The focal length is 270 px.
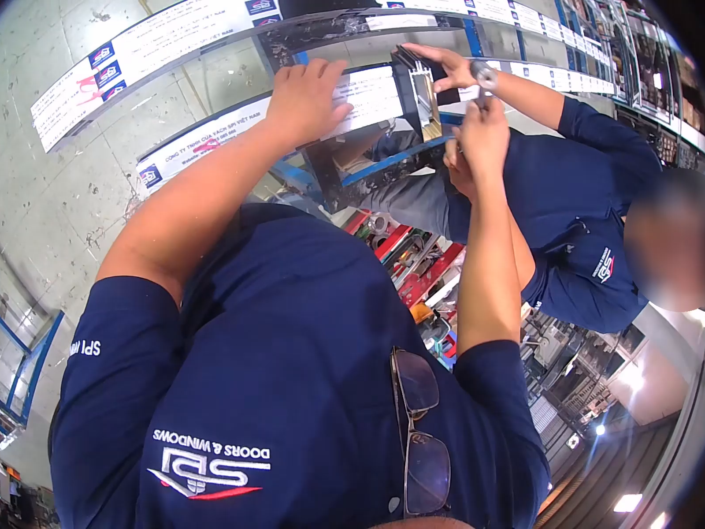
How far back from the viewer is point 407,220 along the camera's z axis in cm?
94.0

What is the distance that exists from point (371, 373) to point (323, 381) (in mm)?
41

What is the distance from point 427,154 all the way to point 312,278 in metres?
0.49

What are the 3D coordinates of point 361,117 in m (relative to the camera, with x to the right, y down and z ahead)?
(0.021, -0.254, 0.421)

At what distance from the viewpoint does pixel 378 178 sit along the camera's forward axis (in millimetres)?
561

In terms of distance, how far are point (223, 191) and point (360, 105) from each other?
298 millimetres

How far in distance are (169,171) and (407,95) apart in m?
0.42

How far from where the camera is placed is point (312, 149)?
0.48 m

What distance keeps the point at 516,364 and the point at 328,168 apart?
45.8 centimetres

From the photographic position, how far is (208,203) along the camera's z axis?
9.01 inches

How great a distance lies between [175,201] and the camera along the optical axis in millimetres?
208

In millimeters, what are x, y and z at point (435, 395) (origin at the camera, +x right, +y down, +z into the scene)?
(62, 94, 175)

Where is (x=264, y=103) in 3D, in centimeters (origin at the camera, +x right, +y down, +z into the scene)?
(-12.7, -24.5, 34.0)

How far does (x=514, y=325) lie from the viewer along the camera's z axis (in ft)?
1.09

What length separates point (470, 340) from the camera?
0.34 meters

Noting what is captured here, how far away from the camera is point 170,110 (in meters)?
0.83

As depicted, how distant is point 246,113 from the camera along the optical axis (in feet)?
1.09
